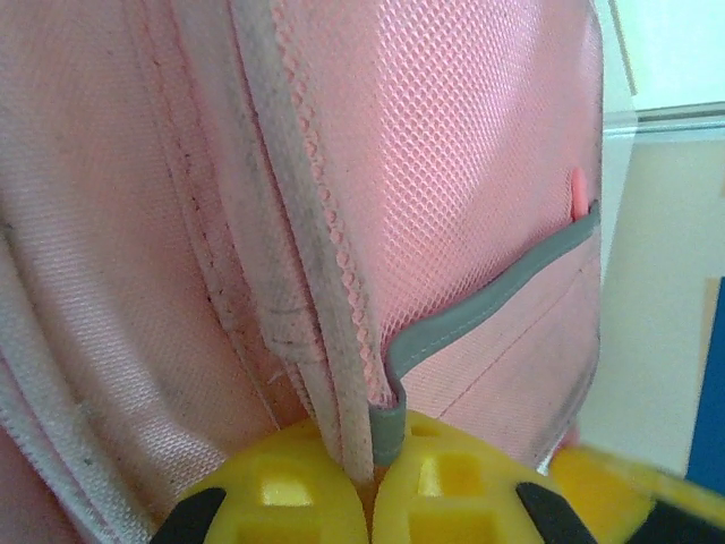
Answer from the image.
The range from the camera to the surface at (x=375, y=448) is 2.9 in.
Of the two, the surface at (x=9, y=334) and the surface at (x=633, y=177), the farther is the surface at (x=633, y=177).
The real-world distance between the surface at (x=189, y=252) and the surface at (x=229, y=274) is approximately 0.3 in.
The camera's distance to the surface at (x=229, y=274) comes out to 3.3 in.
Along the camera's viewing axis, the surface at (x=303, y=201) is 2.6 in out.
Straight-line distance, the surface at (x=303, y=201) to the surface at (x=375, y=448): 1.7 in.
